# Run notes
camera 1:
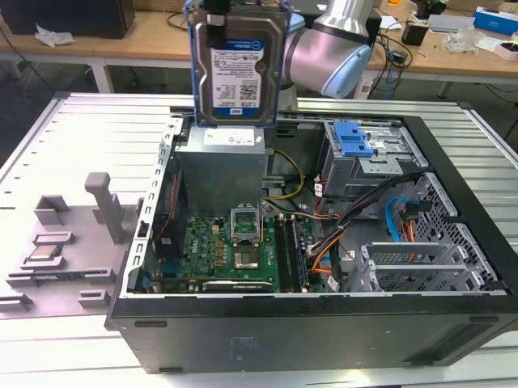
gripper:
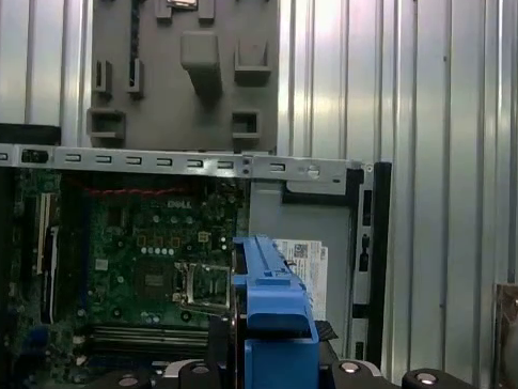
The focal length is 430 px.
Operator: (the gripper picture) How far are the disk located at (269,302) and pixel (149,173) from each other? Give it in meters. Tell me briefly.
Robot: 0.203 m
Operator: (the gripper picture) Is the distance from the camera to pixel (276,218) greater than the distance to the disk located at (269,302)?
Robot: yep
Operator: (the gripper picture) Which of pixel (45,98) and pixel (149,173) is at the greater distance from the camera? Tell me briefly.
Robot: Looks like pixel (45,98).
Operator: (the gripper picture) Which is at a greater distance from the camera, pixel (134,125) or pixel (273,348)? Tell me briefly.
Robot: I'd go with pixel (134,125).
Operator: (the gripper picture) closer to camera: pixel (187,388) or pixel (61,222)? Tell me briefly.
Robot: Pixel (187,388) is closer.
